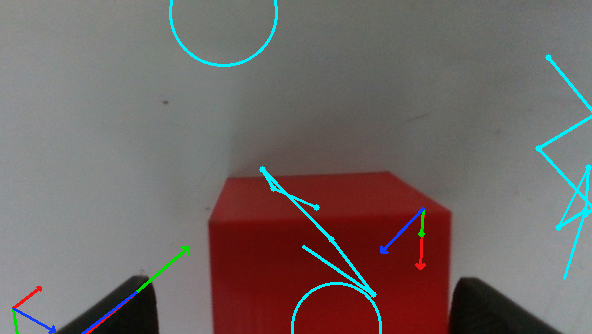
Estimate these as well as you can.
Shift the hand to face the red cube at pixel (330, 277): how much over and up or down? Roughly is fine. right by 1 centimeter, up by 2 centimeters
